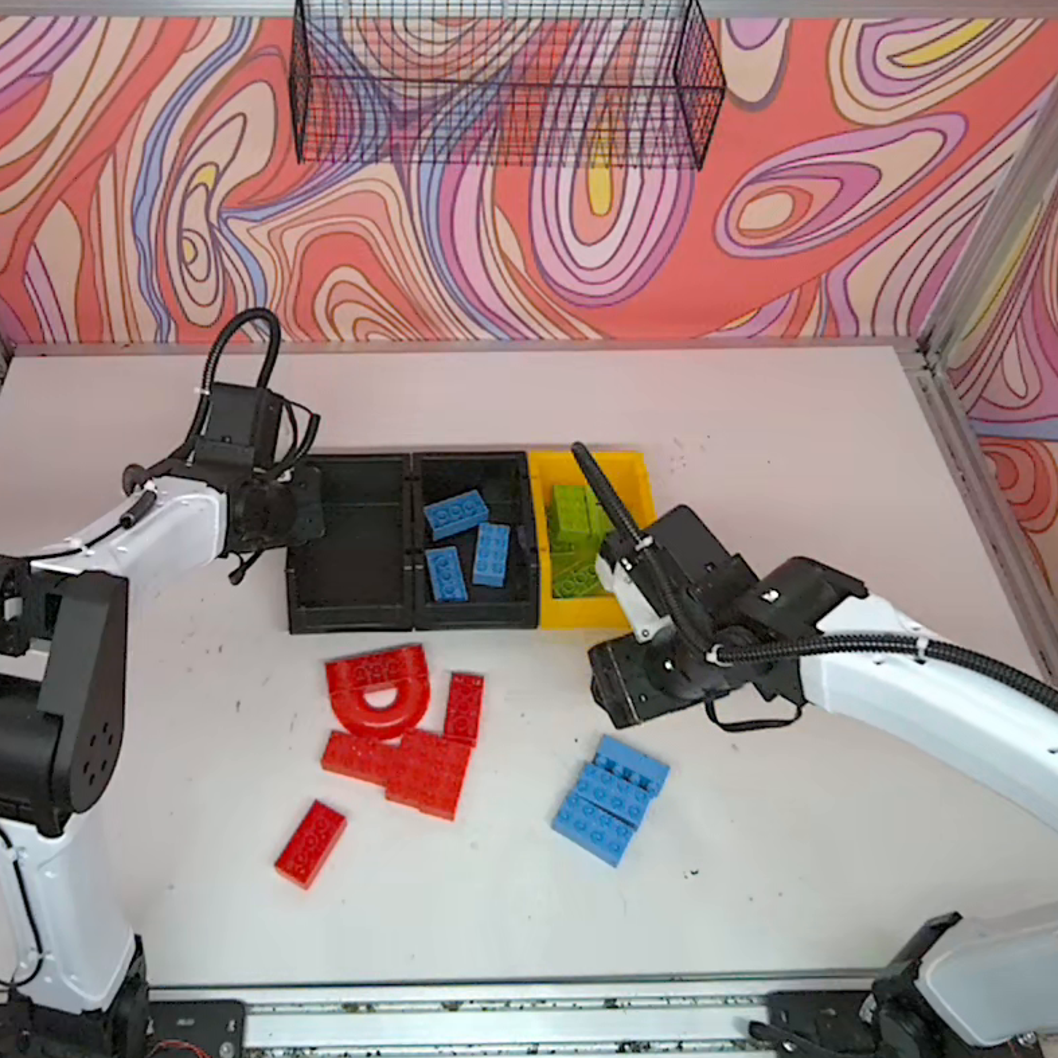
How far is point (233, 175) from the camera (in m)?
1.106
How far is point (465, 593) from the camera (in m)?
0.986
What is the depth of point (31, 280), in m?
1.197
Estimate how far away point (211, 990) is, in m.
0.779
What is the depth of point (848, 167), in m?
1.102
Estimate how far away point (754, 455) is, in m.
1.142
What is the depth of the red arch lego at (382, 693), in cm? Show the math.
True size ≈ 9.2 cm
Opposite edges: (334, 702), (429, 684)
Size in pixels = √((429 - 334)² + (702 - 684)²) = 97 px
Focal length ≈ 990 px
Distance = focal length × true size / size in pixels = 990 × 9.2 / 97 = 93.9 cm
